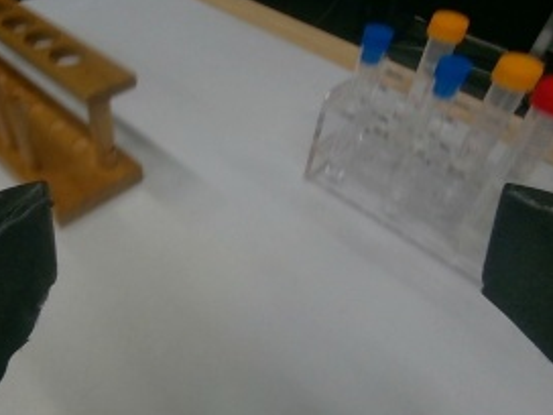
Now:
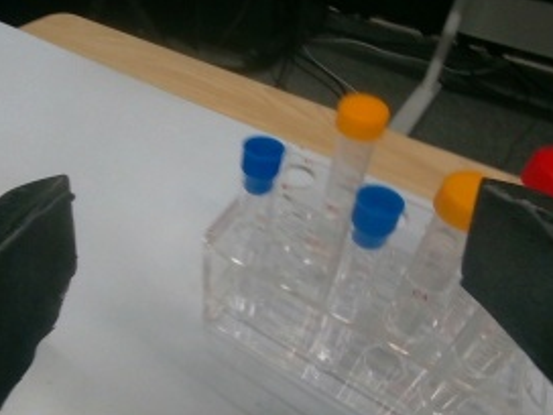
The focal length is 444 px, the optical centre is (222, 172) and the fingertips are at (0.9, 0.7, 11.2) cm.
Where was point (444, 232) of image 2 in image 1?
[500, 93]
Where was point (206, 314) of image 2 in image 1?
[308, 172]
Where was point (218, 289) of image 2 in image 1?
[323, 145]
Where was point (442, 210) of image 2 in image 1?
[499, 77]
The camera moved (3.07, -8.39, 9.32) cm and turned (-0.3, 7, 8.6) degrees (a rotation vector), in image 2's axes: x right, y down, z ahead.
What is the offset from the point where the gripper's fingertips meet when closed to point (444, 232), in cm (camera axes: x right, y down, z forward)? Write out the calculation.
In image 1: (500, 93)
Lens distortion: small
With the camera's turn undone = (500, 93) rotated by (0.3, -7, -8.6) degrees = (416, 61)
Shift in y = 61 - 232 = -171 px
Pixels from centre = 61 - 172 = -111 px
Depth = (focal length · move down - pixels from centre · move ahead) / shift = (444 · (-8.39) - (-111) · 9.32) / (-171) = (-3725.16 - (-1034.52)) / (-171) = -2690.64 / (-171) = 15.7 cm
Right of the camera = (x - centre x) · depth / focal length = (444 - 222) · 15.7 / 444 = 7.8 cm
Down from the camera = (y - centre y) · depth / focal length = (232 - 172) · 15.7 / 444 = 2.1 cm
Offset = (right, down, depth) - fingertips = (7.8, 2.1, 15.7) - (0.9, 0.7, 11.2) = (6.9, 1.4, 4.5) cm
Would the fingertips close on that exact spot? no
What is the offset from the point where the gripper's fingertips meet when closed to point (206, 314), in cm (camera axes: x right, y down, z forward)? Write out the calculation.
In image 1: (308, 172)
Lens distortion: small
With the camera's turn undone = (308, 172) rotated by (0.3, -7, -8.6) degrees = (252, 161)
Shift in y = 161 - 314 = -153 px
Pixels from centre = 161 - 172 = -11 px
Depth = (focal length · move down - pixels from centre · move ahead) / shift = (444 · (-8.39) - (-11) · 9.32) / (-153) = (-3725.16 - (-102.52)) / (-153) = -3622.64 / (-153) = 23.7 cm
Right of the camera = (x - centre x) · depth / focal length = (206 - 222) · 23.7 / 444 = -0.9 cm
Down from the camera = (y - centre y) · depth / focal length = (314 - 172) · 23.7 / 444 = 7.6 cm
Offset = (right, down, depth) - fingertips = (-0.9, 7.6, 23.7) - (0.9, 0.7, 11.2) = (-1.8, 6.9, 12.5) cm
Would the fingertips close on that exact spot? no
